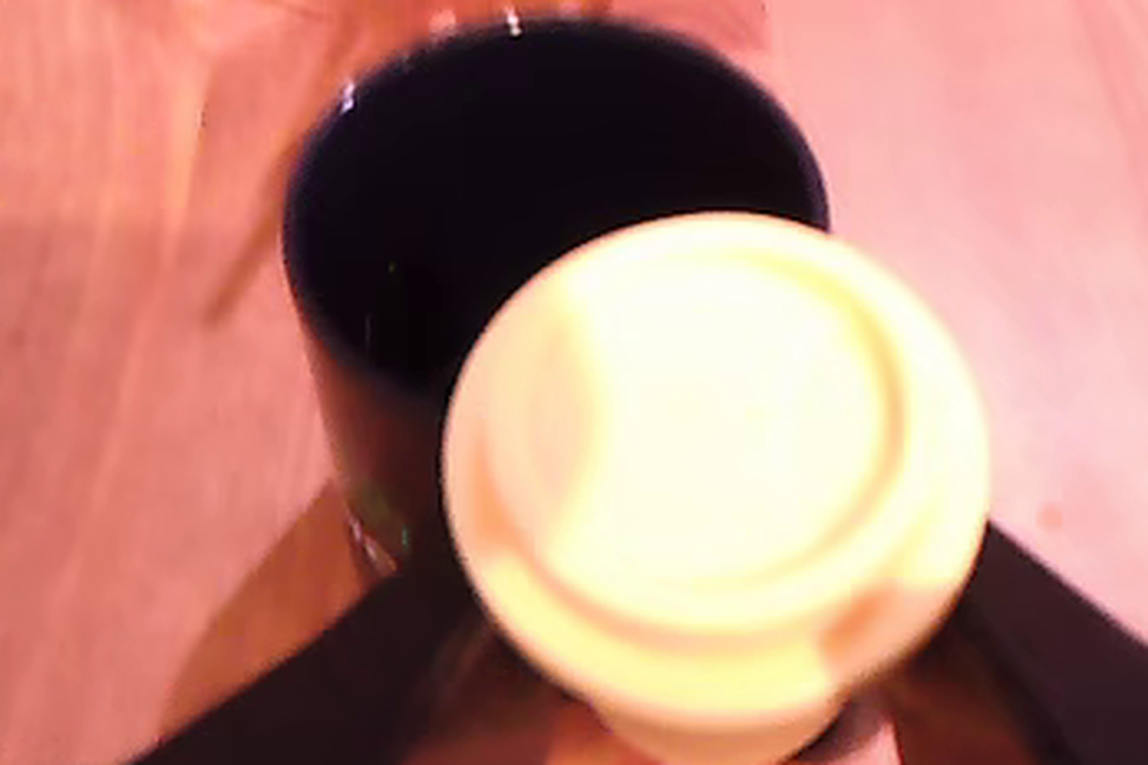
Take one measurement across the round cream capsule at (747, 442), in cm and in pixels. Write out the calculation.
Physical size ≈ 3.4 cm
Opposite edges: (520, 651), (909, 294)
Size in pixels = √((909 − 520)² + (651 − 294)²) = 528 px
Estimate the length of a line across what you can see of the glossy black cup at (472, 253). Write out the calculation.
Physical size ≈ 8.2 cm
Opposite edges: (317, 384), (712, 53)
Size in pixels = √((712 − 317)² + (384 − 53)²) = 515 px
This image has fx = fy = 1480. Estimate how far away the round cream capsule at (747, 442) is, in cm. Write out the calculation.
Distance = focal length × physical size ÷ size in pixels = 1480 × 3.4 ÷ 528 = 9.5 cm
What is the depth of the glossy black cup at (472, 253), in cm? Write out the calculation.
Distance = focal length × physical size ÷ size in pixels = 1480 × 8.2 ÷ 515 = 23.6 cm
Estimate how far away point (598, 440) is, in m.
0.095
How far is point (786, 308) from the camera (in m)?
0.100
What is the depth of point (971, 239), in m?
0.349
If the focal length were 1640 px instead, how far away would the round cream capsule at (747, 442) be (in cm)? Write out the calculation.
Distance = focal length × physical size ÷ size in pixels = 1640 × 3.4 ÷ 528 = 10.6 cm
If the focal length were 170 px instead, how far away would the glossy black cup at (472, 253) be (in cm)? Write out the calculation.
Distance = focal length × physical size ÷ size in pixels = 170 × 8.2 ÷ 515 = 2.7 cm
